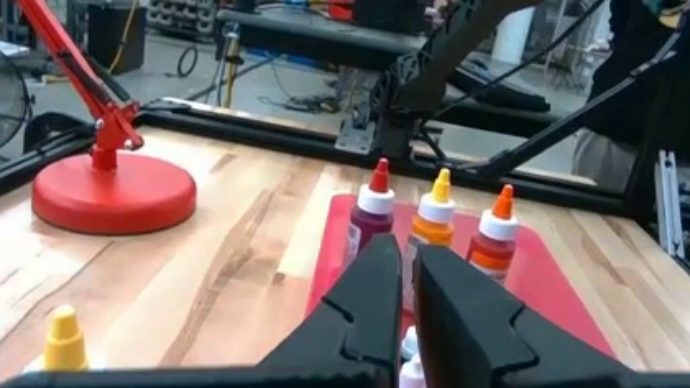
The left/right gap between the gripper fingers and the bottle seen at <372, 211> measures 5 mm to the left.
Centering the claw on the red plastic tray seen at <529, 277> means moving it 151 mm to the right and 224 mm down.
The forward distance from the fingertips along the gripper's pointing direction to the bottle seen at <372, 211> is 300 mm.
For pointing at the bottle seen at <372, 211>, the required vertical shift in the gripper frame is down.
